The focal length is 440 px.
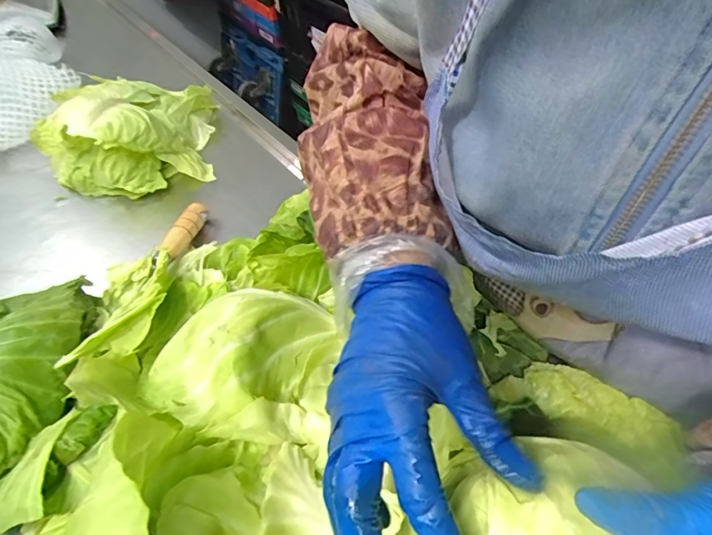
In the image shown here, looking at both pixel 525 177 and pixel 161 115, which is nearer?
pixel 525 177

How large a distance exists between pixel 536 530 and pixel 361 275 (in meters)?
0.139

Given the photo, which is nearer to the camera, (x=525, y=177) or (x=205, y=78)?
(x=525, y=177)

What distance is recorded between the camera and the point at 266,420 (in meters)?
0.282

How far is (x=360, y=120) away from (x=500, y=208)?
0.358 ft

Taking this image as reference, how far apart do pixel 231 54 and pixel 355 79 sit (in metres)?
1.292

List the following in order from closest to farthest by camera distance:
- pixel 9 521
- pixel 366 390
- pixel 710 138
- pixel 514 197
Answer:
pixel 710 138, pixel 366 390, pixel 514 197, pixel 9 521

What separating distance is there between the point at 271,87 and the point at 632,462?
133.5cm

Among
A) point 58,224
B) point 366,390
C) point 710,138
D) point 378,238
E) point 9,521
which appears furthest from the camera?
point 58,224

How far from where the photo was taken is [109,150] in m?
0.511

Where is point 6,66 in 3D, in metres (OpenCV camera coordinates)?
(-0.490, -0.282, 0.621)

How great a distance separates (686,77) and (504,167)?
0.080m

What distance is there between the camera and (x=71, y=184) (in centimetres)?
56.1

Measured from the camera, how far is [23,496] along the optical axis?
0.290m

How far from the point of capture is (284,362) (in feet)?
1.071

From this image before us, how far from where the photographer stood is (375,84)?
294 millimetres

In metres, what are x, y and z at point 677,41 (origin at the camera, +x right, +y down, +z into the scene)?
(0.114, -0.080, 0.157)

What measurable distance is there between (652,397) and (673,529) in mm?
154

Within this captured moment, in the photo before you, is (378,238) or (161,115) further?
(161,115)

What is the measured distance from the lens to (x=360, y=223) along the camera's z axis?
0.256 m

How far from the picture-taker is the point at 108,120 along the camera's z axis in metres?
0.510

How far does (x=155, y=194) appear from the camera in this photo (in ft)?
1.831

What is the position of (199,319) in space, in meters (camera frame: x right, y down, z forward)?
(-0.116, 0.039, 0.329)
